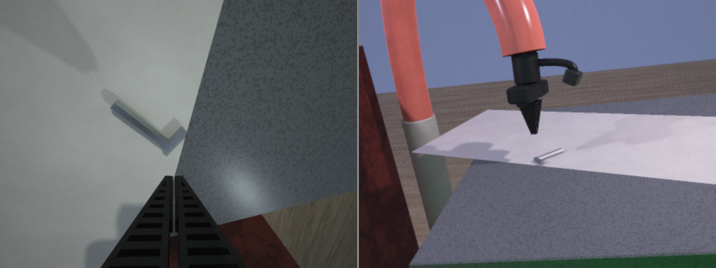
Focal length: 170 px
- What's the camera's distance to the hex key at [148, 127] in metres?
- 0.141 meters.
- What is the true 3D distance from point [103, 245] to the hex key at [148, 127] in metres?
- 0.164 meters.
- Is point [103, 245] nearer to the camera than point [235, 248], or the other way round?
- Point [103, 245].
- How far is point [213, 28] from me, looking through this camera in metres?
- 0.126 meters.
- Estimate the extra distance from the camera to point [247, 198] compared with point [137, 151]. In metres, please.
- 0.052 meters.
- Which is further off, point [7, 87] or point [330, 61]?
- Point [330, 61].
